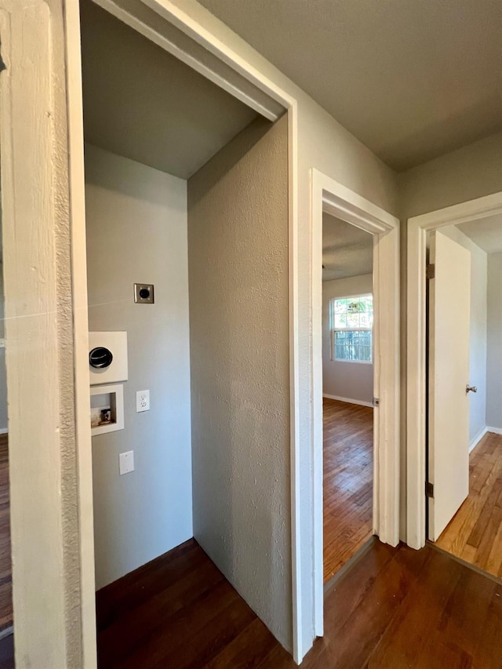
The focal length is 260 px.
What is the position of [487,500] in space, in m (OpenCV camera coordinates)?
(1.90, 1.34, 2.09)

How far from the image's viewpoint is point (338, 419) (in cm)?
414

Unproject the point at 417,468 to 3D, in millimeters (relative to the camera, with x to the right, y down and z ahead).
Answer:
(1028, 827, 1601)

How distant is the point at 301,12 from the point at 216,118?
482mm

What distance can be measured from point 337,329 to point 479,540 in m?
3.98

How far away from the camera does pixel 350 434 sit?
139 inches

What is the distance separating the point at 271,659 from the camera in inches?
42.8

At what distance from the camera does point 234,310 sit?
1313mm

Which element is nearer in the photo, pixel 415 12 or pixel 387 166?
pixel 415 12

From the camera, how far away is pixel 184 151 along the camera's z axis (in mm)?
1386

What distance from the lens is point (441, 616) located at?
4.10 ft

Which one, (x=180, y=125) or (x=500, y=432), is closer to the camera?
(x=180, y=125)

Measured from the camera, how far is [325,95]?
109 centimetres

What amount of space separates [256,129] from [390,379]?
1.54 meters

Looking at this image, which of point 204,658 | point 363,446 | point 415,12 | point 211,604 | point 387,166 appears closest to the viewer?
point 415,12

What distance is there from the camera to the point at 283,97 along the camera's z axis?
969mm

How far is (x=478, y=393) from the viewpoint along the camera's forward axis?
329cm

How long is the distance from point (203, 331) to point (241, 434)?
2.07 ft

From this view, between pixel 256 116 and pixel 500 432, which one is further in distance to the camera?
pixel 500 432

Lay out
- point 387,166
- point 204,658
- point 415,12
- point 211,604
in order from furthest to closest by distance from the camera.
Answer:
point 387,166
point 211,604
point 204,658
point 415,12

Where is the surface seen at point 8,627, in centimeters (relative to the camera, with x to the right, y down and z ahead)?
(-56, 68, 60)

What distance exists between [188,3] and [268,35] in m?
0.26

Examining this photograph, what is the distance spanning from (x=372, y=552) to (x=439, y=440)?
82 centimetres
